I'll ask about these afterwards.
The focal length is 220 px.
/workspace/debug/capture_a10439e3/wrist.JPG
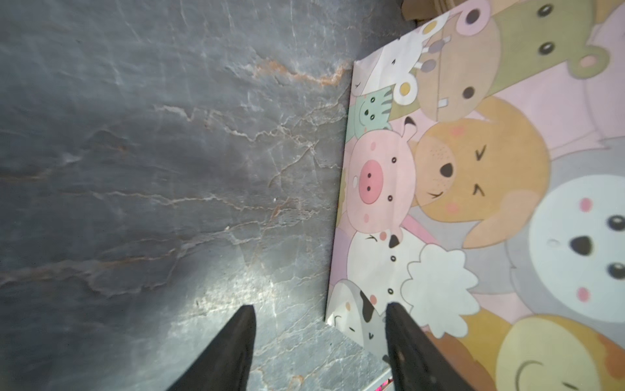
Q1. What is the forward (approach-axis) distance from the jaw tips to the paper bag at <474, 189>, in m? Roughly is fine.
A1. about 0.04 meters

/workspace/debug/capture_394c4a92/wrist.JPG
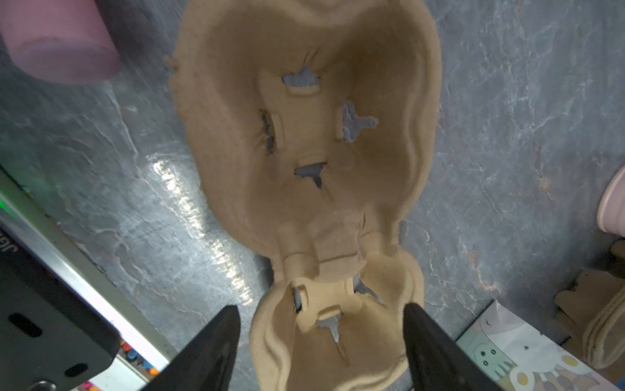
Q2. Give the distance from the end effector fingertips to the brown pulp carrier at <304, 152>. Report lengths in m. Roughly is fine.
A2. about 0.08 meters

